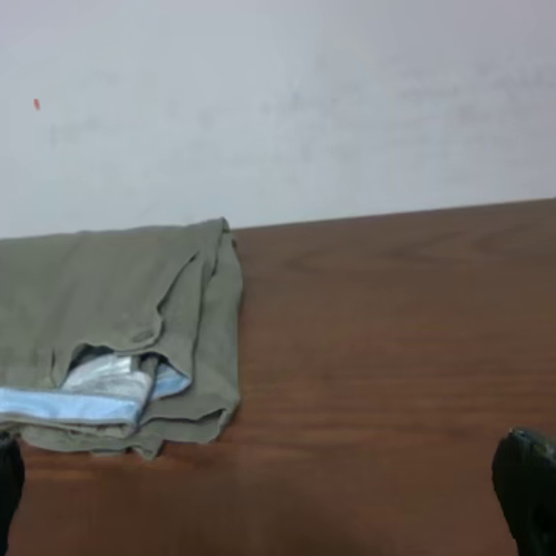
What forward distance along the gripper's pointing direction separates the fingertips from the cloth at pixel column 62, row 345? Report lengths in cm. 25.4 centimeters.
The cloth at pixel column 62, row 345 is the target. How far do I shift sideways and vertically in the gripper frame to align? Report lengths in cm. 15.4 centimeters to the left / 14.4 centimeters down.
